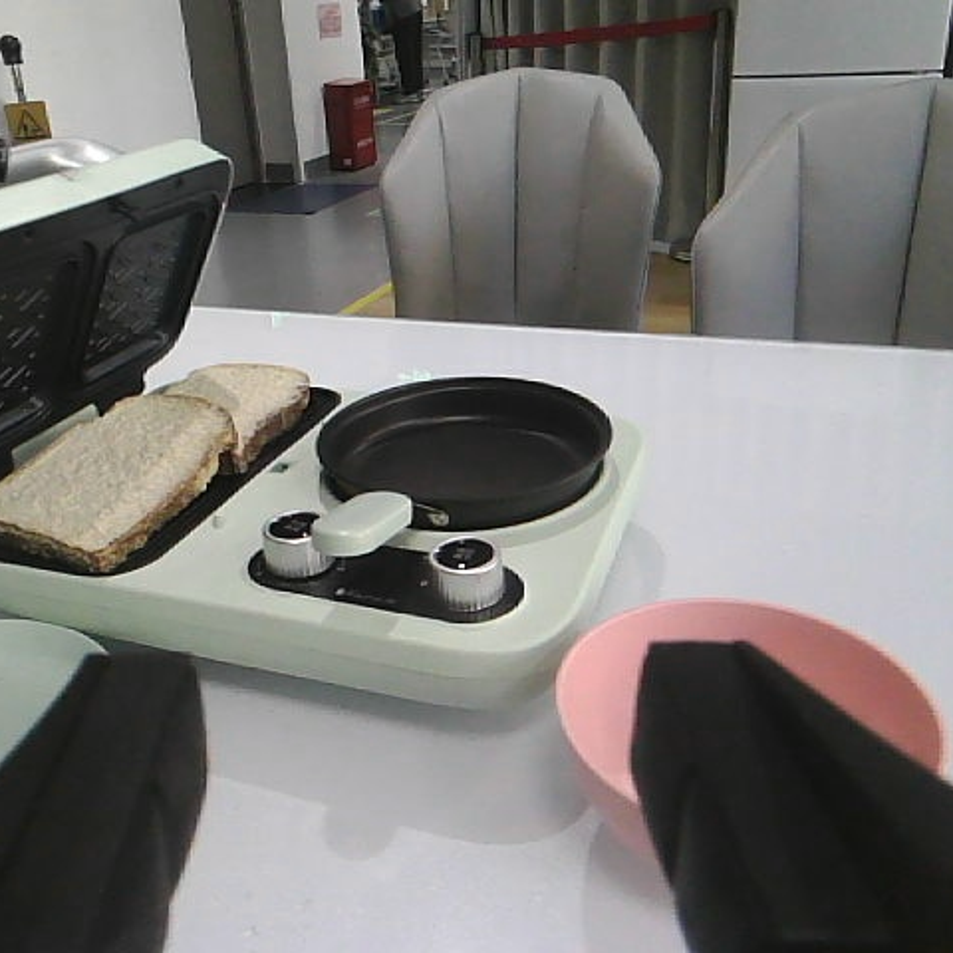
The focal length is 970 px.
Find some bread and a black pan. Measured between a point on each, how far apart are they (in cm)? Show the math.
Bread: pixel (86, 505), depth: about 50.4 cm
Black pan: pixel (487, 451), depth: about 57.0 cm
Gap in the image plane: about 21.5 cm
Depth gap = 57.0 - 50.4 = 6.6 cm
Distance = sqrt(gap in the image plane^2 + depth gap^2) = sqrt(21.5^2 + 6.6^2) = 22.5 cm
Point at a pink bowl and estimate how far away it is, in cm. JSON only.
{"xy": [858, 676], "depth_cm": 38.1}
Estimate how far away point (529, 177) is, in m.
1.79
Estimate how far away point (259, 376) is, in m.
0.66
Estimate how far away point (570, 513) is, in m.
0.49
